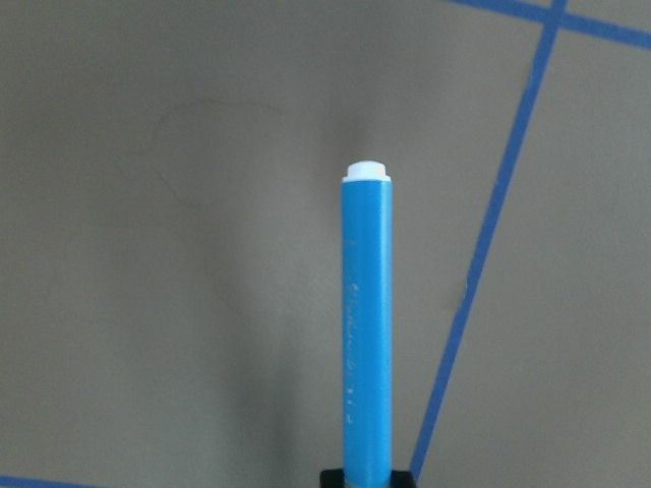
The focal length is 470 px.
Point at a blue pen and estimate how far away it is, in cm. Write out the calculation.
Location: (367, 183)
Edge pixels: (343, 324), (391, 324)
Apparent span = 391 - 343 = 48 px
Real span: about 1.7 cm
Distance from the camera = focal length * real span / apparent span = 470 * 1.7 / 48 = 16.6 cm
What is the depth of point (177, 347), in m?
0.329
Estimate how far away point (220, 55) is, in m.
0.283
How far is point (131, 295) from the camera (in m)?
0.317
